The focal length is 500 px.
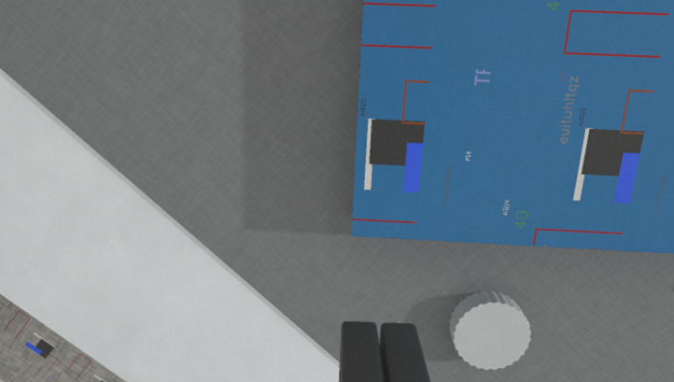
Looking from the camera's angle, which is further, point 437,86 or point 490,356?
point 490,356

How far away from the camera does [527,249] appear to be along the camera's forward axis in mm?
246

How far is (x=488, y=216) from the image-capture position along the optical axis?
0.216 m

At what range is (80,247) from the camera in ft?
0.849

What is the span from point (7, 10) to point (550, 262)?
281 mm

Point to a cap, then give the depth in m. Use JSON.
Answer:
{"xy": [489, 330], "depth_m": 0.245}

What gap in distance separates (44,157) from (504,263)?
0.767 ft

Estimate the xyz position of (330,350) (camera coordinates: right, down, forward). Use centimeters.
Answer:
(-0.3, 8.5, 26.5)

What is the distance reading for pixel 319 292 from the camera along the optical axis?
0.257 m

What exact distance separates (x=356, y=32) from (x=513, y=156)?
0.285 feet

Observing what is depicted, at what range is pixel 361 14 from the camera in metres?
0.222

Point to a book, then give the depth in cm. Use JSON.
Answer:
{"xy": [545, 112], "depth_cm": 20.4}

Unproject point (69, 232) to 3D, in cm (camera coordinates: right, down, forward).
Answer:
(-13.8, 2.1, 25.7)

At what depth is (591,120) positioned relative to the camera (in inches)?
8.03

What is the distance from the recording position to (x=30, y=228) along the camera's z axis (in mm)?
257

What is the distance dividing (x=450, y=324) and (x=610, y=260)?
0.084m

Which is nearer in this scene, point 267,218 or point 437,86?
point 437,86

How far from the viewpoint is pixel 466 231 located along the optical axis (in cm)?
21.8
